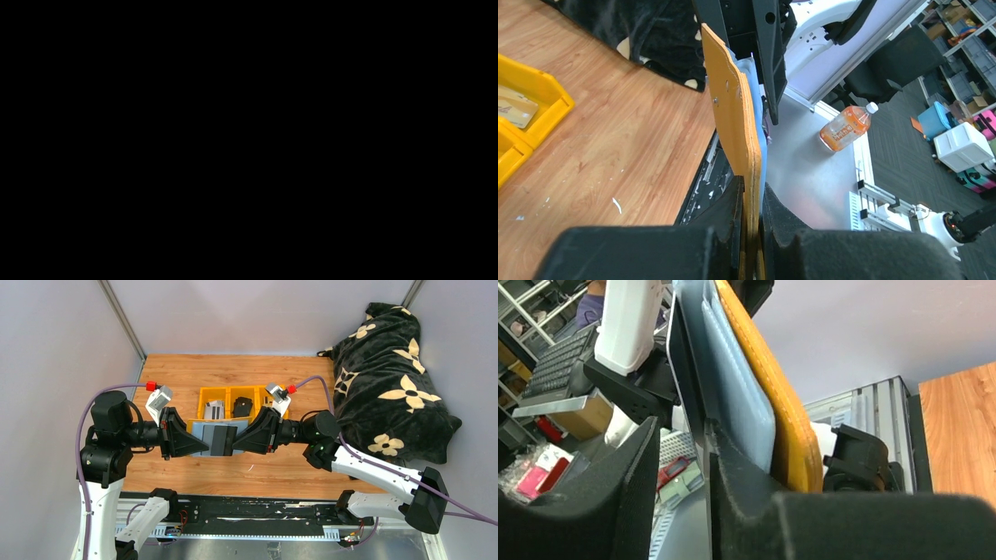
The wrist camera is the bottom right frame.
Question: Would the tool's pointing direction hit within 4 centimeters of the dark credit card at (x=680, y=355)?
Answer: Yes

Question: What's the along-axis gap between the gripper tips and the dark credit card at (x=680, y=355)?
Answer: Roughly 14 millimeters.

